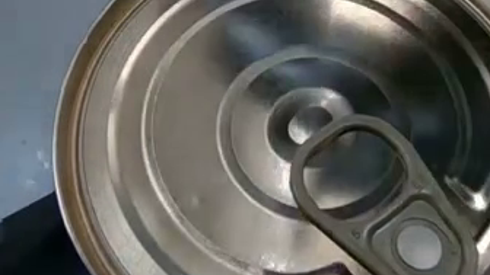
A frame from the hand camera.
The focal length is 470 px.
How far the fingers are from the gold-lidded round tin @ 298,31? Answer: roughly 0.038 meters
